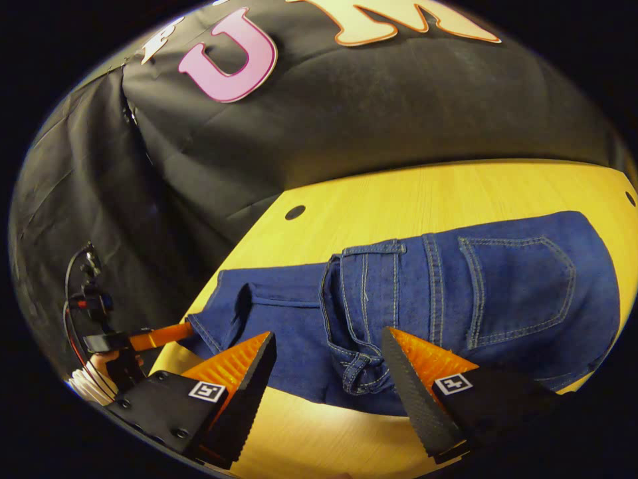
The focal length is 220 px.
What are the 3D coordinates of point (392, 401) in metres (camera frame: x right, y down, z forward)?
(0.066, 0.170, 0.133)

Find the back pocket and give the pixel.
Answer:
(520,285)

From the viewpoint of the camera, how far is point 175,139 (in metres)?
0.463

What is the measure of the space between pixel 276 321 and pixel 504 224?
0.333 m

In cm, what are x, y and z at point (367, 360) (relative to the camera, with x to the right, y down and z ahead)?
(4.6, 13.1, 17.0)

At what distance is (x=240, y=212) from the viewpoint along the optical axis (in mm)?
713

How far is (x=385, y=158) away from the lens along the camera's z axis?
16.60 inches

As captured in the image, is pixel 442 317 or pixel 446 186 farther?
pixel 446 186

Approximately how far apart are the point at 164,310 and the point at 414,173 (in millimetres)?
902

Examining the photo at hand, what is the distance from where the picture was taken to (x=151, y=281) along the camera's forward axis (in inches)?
22.17

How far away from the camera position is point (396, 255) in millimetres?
218

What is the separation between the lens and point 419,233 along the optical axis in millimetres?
291

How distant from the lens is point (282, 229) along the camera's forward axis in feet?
1.599

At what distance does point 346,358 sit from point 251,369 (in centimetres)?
12.7

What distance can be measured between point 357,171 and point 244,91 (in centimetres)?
34.7

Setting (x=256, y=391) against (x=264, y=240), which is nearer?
(x=256, y=391)

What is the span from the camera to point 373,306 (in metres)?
0.196

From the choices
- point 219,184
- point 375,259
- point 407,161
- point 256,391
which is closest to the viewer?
point 256,391
